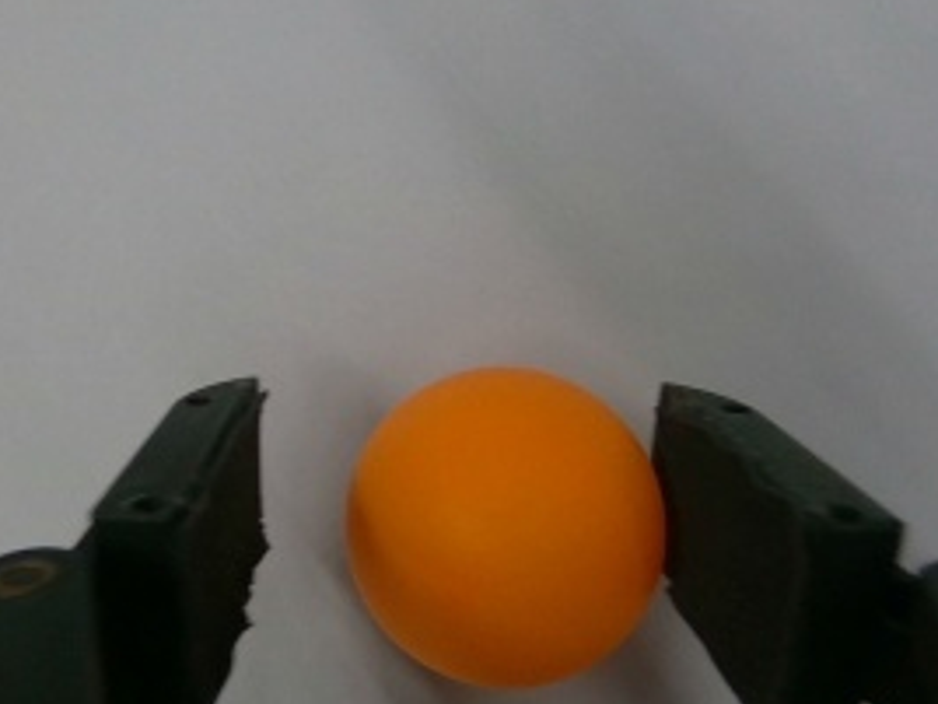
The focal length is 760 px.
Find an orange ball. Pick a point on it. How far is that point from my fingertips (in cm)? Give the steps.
Where the fingertips would meet: at (440, 422), depth ≈ 11.2 cm
Orange ball: at (509, 509), depth ≈ 9.4 cm
Forward = object depth - fingertip depth = 9.4 - 11.2 = -1.8 cm
Right of the fingertips ≈ 0.7 cm
Down from the fingertips ≈ 1.0 cm
Distance = √(forward² + right² + down²) = √((-1.8)² + 0.7² + 1.0²) = 2.2 cm
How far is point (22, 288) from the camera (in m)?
0.136
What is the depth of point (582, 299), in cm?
12.7
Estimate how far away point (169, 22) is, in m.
0.142
